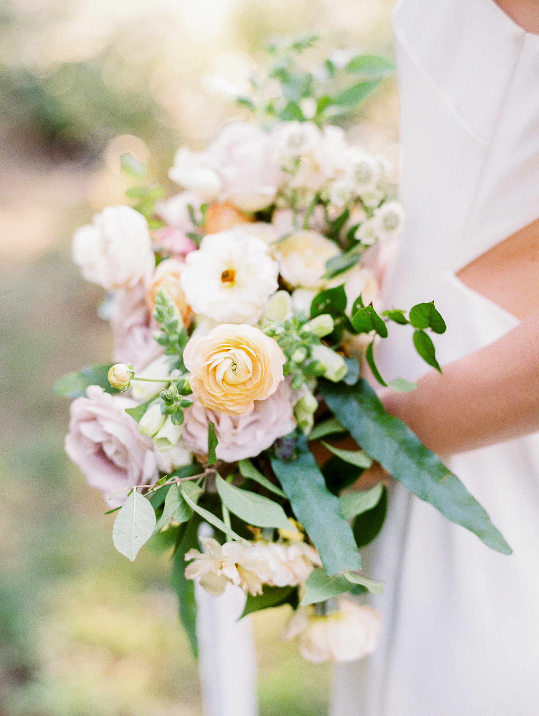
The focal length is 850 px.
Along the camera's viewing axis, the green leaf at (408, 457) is 54.9 centimeters out.
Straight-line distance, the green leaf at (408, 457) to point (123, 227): 25.2 centimeters.
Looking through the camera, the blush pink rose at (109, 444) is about 55.1 centimeters away.
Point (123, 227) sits 59.2 centimeters from the camera.
